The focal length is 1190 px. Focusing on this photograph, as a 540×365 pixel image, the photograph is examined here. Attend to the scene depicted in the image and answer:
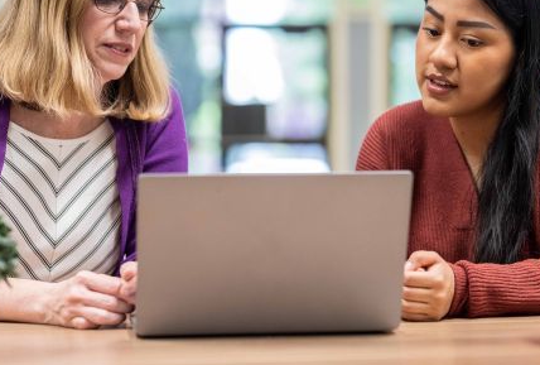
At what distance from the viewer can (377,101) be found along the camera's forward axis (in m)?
11.0

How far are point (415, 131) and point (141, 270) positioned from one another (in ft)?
2.68

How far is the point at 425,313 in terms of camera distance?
1.73 metres

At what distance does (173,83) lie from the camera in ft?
7.43

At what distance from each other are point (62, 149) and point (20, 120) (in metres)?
0.09

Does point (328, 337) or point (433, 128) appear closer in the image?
point (328, 337)

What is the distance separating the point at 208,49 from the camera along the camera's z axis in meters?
11.1

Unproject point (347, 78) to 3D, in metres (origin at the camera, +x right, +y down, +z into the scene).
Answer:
(0.72, -0.96, 11.01)

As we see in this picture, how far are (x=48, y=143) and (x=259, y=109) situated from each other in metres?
9.13

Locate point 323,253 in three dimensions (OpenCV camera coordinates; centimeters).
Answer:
(7, 9, 146)

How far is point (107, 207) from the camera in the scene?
6.51ft

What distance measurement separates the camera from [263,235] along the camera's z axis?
1436mm

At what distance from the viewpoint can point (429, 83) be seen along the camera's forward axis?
6.52 ft

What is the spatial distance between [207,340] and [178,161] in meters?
0.64

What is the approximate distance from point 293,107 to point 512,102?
9115 mm

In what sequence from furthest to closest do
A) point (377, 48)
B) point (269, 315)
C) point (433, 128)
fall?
1. point (377, 48)
2. point (433, 128)
3. point (269, 315)

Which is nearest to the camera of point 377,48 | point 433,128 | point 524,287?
point 524,287

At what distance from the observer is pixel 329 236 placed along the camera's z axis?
1.45 meters

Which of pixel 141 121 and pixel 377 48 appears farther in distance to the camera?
pixel 377 48

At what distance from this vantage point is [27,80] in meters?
1.93

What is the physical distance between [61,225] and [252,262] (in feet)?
1.89

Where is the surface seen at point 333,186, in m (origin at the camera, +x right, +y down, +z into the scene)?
(0.08, 0.00, 1.43)

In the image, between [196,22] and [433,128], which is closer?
[433,128]
